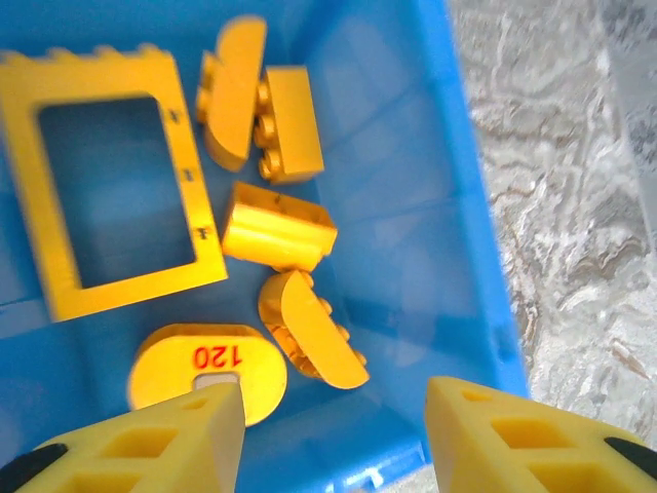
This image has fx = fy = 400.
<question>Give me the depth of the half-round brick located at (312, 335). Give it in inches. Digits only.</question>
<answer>7.1</answer>
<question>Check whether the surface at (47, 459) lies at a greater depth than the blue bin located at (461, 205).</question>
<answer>No.</answer>
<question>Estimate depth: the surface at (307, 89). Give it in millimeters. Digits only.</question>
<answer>184</answer>
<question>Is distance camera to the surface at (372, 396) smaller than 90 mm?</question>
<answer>No.</answer>
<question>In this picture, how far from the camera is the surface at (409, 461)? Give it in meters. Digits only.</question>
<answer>0.174</answer>
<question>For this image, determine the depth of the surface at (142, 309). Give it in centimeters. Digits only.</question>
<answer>18.5</answer>
